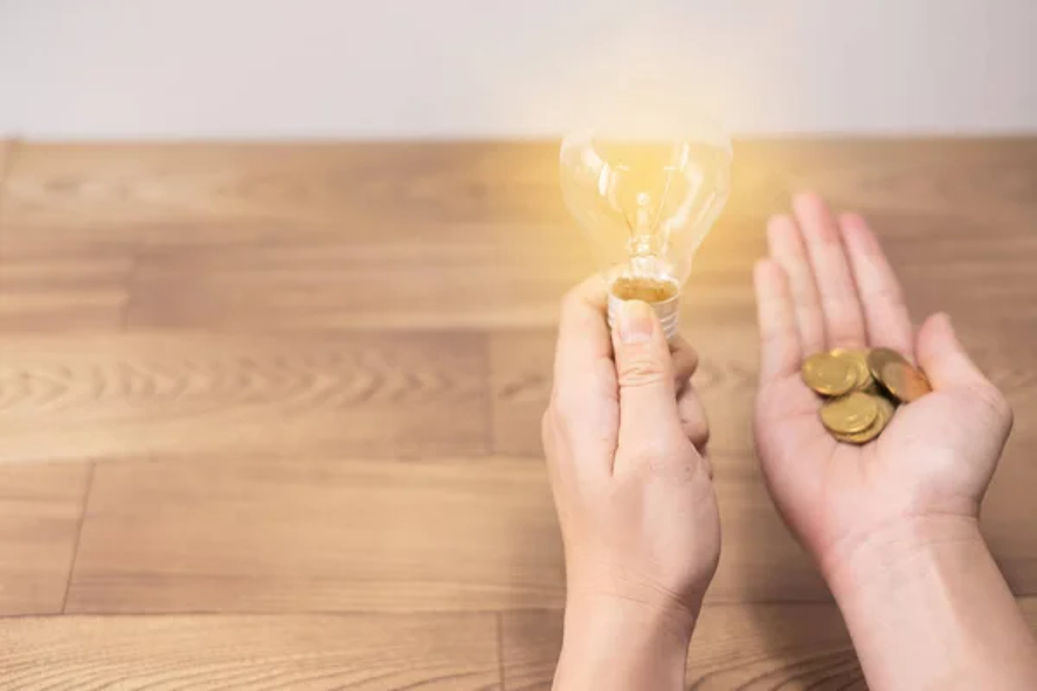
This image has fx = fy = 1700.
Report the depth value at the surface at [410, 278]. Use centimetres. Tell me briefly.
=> Measured from the camera, the surface at [410, 278] is 78cm away.
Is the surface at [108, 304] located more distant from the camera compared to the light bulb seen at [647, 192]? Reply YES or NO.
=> YES.
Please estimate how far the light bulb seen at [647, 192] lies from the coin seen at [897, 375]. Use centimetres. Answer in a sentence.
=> The coin seen at [897, 375] lies at a distance from the light bulb seen at [647, 192] of about 12cm.
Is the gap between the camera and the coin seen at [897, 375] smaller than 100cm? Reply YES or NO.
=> YES.
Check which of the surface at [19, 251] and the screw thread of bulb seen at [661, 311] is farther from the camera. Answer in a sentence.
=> From the camera's viewpoint, the farther of the surface at [19, 251] and the screw thread of bulb seen at [661, 311] is the surface at [19, 251].
